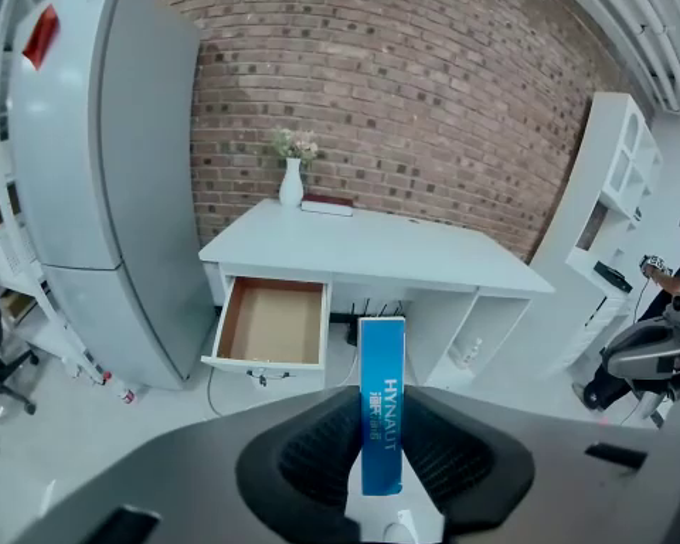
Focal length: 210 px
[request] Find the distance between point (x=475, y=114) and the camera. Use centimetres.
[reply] approximately 87.4 cm
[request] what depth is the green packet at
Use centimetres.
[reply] I'd need a view that shows the green packet, and this one doesn't.
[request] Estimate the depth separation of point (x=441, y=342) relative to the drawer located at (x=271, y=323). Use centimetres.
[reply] approximately 17.6 cm
